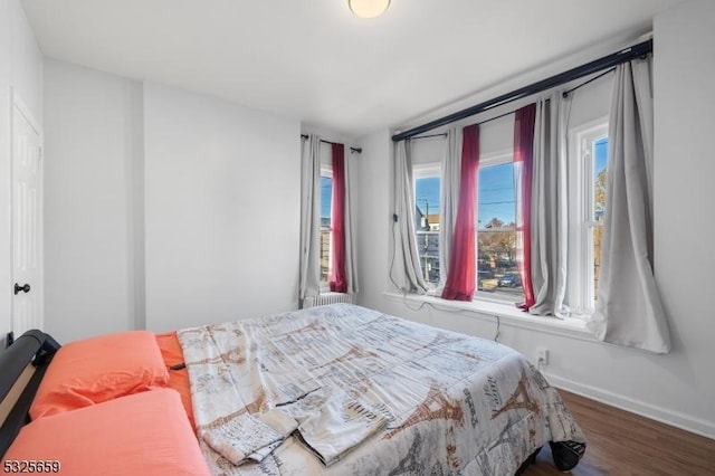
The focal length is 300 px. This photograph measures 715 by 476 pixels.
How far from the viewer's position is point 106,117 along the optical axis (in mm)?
2668

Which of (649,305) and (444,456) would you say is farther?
(649,305)

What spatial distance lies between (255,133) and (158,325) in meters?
2.19

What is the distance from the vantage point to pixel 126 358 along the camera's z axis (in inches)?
53.8

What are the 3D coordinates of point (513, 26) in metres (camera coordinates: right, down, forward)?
(1.08, -1.46, 2.09)

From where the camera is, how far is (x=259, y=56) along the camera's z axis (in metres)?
2.44

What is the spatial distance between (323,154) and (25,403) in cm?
363

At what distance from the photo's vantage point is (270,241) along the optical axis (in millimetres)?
3545

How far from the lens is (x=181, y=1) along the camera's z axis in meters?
1.87

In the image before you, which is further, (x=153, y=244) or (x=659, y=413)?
(x=153, y=244)

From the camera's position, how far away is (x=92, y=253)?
2584mm

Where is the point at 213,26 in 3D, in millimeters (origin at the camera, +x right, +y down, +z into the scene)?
(-992, -1463, 2092)

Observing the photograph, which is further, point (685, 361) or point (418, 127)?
point (418, 127)

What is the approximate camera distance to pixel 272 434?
1014mm

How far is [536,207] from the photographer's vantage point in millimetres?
2820

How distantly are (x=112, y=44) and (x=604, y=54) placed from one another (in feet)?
12.4

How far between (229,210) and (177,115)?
1.02 metres

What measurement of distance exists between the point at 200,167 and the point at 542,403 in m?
3.35

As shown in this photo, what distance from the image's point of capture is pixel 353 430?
1.04 m

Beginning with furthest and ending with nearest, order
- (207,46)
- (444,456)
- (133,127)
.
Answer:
1. (133,127)
2. (207,46)
3. (444,456)

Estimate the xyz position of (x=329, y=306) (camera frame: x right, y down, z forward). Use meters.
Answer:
(-0.26, 0.62, 2.72)

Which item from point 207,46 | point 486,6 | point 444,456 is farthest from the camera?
point 207,46

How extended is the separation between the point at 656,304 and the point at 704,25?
1773 mm
